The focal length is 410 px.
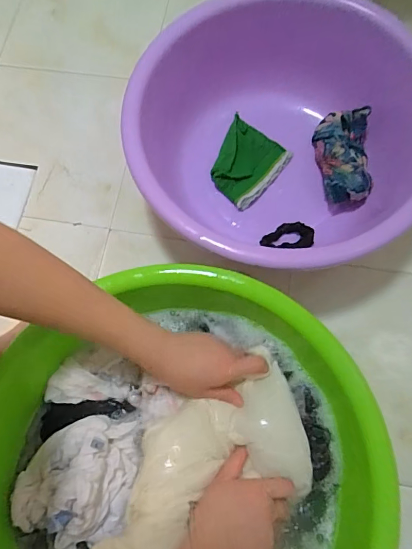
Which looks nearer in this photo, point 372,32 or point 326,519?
point 326,519

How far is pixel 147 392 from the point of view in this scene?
1.649 feet

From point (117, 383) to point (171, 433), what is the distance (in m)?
0.096

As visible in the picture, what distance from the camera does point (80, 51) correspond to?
785 mm

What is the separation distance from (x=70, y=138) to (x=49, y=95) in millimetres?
109

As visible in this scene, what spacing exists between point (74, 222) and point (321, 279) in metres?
0.402

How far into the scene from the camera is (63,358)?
0.513 meters

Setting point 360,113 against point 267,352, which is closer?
point 267,352

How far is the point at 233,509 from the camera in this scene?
44.1cm

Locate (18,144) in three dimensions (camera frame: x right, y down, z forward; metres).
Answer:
(-0.336, -0.232, 0.734)

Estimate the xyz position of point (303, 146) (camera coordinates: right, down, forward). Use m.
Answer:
(0.163, -0.215, 0.685)

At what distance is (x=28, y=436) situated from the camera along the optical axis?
49.9 cm

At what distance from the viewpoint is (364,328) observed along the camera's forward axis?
0.604 metres

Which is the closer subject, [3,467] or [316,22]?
[3,467]

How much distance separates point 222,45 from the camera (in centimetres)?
63.1

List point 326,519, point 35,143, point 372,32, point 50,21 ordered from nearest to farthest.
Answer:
point 326,519 < point 372,32 < point 35,143 < point 50,21

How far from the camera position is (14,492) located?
1.472 feet

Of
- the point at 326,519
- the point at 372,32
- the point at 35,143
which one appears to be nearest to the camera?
the point at 326,519

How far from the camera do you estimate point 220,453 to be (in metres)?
0.464

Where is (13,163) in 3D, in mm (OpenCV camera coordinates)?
(-339, -196, 719)

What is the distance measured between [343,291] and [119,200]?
38.1 cm

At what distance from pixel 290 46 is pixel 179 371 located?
520 millimetres

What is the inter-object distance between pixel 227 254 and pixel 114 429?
9.82 inches
